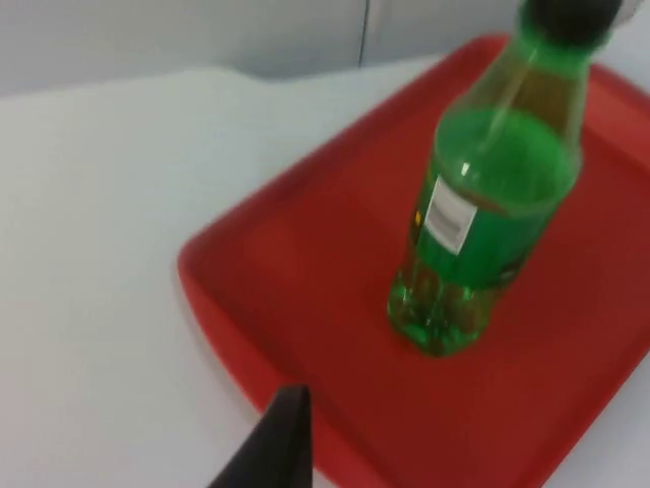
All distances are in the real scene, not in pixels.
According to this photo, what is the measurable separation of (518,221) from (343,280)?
0.583 feet

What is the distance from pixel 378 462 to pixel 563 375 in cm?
13.6

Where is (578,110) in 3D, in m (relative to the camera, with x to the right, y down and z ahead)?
(0.096, -0.056, 0.243)

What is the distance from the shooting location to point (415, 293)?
361 millimetres

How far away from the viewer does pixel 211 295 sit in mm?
395

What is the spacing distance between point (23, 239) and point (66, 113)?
0.392ft

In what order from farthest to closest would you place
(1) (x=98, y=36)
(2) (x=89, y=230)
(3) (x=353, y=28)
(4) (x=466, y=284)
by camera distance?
(3) (x=353, y=28)
(1) (x=98, y=36)
(2) (x=89, y=230)
(4) (x=466, y=284)

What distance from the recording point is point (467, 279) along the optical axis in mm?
311

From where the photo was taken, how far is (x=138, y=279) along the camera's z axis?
1.377ft

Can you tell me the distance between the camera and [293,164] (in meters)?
0.483

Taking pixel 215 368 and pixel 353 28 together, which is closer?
pixel 215 368

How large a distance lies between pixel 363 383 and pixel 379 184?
161 millimetres

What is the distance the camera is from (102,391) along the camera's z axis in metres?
0.377

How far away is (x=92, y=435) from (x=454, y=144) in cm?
26.2

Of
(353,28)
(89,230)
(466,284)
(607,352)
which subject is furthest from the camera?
(353,28)

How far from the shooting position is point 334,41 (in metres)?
0.537

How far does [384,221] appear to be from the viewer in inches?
17.97

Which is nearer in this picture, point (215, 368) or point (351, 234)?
point (215, 368)

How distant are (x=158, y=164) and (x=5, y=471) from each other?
0.233 metres

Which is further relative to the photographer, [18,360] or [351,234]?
[351,234]

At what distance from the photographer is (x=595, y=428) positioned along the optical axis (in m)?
0.387

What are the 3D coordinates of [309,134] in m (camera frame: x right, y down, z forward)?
(-0.016, -0.097, 0.501)

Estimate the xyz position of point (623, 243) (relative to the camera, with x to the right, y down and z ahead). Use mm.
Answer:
(215, -9, 460)
